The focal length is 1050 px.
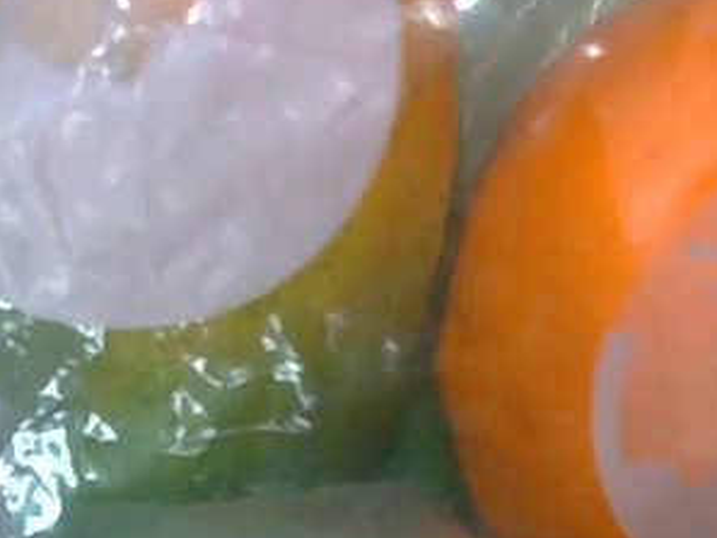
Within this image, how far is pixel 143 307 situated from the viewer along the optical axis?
95mm

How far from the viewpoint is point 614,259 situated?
0.316 ft

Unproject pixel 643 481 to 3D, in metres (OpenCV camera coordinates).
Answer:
(0.028, 0.020, 0.098)

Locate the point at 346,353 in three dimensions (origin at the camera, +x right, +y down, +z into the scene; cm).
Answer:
(-0.1, 0.8, 10.1)

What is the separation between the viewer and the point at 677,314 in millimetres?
96

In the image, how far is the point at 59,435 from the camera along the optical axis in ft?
0.325

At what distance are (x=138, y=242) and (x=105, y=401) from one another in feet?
0.051

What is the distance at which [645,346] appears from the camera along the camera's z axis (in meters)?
0.096

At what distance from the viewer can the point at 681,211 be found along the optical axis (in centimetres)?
9.6

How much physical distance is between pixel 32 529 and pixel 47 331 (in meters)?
0.020

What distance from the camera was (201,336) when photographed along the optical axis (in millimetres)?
96

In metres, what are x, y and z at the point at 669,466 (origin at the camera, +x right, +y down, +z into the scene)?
(0.030, 0.019, 0.098)

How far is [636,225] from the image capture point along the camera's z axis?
0.315ft

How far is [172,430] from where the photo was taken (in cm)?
9.9
